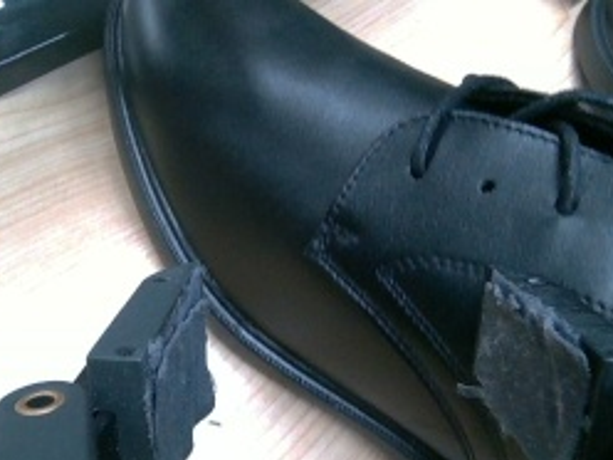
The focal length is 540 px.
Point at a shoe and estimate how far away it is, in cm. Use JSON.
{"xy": [475, 246], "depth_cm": 12.2}
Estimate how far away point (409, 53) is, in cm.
26.7
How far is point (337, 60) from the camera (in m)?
0.158
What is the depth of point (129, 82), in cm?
18.8
